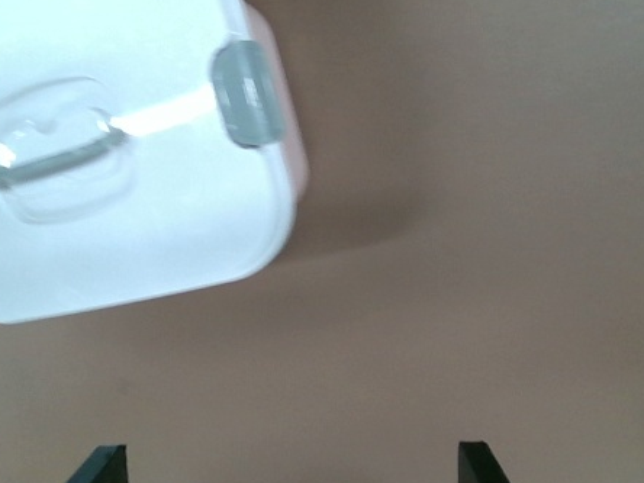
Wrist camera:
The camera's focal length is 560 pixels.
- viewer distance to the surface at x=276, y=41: 507 millimetres
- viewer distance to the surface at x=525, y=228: 490 millimetres
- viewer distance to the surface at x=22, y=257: 453 millimetres
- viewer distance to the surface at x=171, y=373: 627 millimetres
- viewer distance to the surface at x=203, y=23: 360 millimetres
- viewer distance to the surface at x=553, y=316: 503 millimetres
